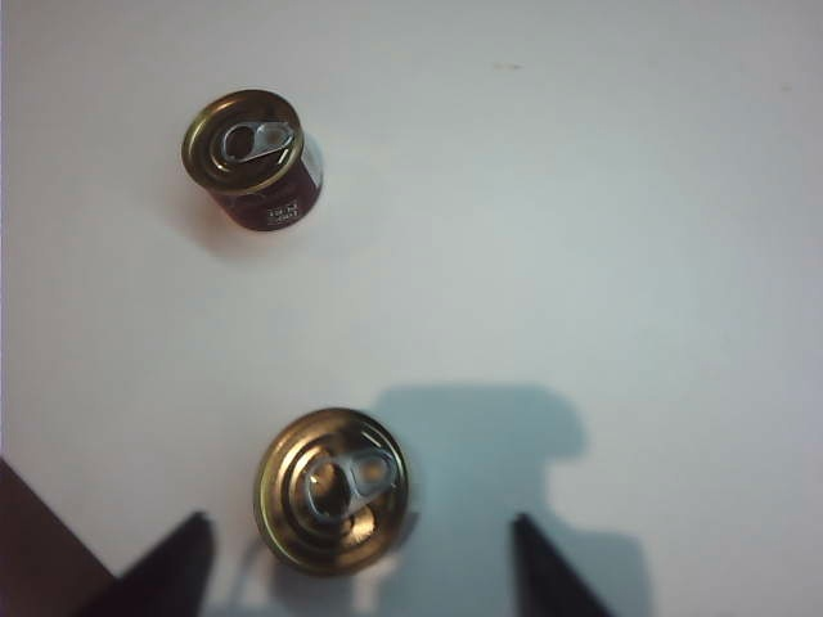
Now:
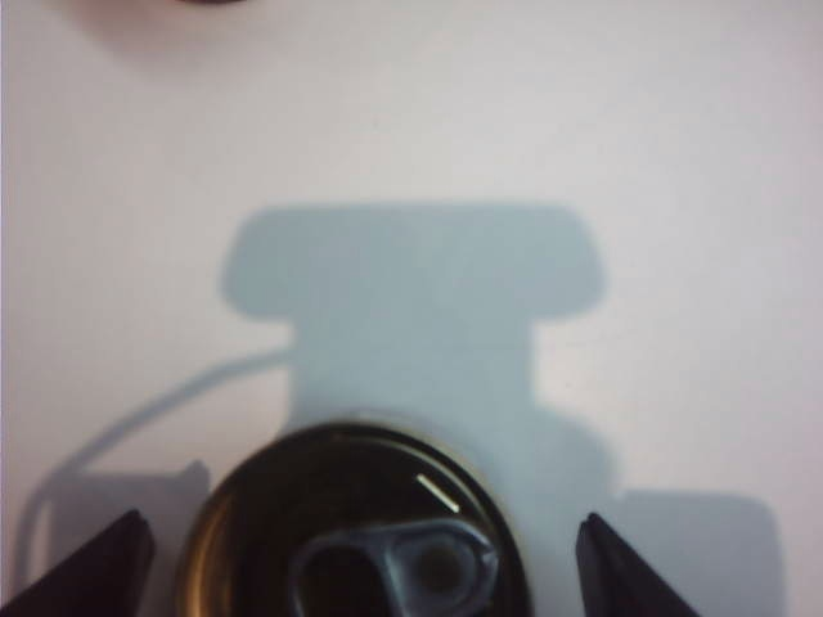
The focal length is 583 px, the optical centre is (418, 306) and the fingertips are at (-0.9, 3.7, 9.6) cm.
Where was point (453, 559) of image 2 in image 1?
[378, 465]
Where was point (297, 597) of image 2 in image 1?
[309, 491]
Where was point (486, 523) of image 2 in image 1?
[392, 451]
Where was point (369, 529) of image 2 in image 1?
[341, 456]
